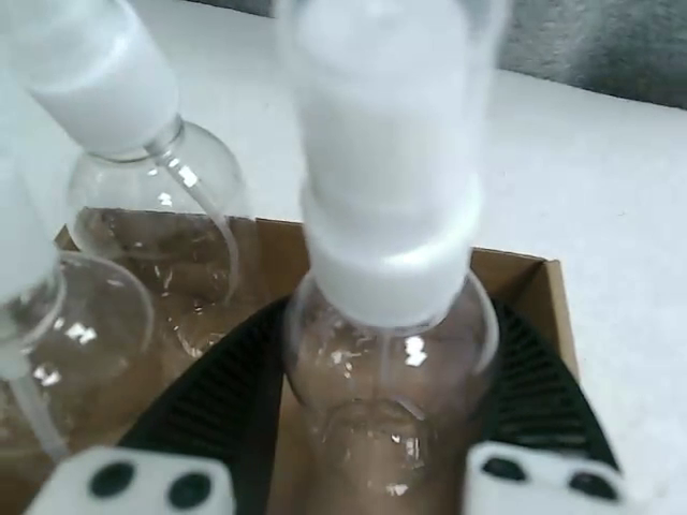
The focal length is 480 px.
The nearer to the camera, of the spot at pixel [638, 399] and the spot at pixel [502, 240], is the spot at pixel [638, 399].
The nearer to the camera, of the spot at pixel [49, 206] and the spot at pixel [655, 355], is the spot at pixel [655, 355].
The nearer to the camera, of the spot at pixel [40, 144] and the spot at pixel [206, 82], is the spot at pixel [40, 144].
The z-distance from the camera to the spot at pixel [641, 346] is 19 centimeters.
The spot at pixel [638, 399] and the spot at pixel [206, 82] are 29 centimeters apart.
